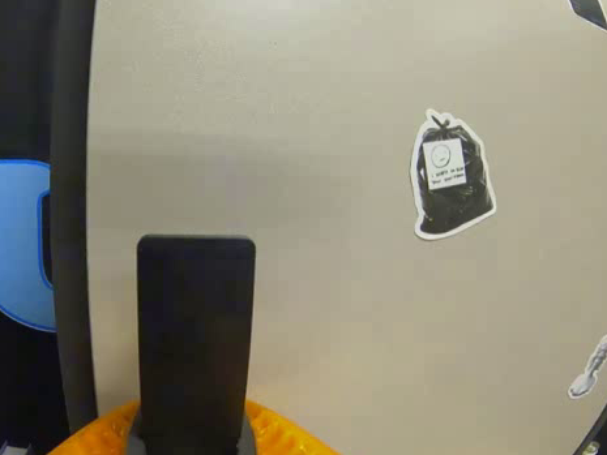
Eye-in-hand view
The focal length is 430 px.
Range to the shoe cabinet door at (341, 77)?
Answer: Estimated at 5.7 in.
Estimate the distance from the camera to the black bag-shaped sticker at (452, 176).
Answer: 6.3 in.
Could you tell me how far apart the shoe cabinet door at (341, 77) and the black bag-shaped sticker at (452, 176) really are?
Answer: Just about 2.4 in.
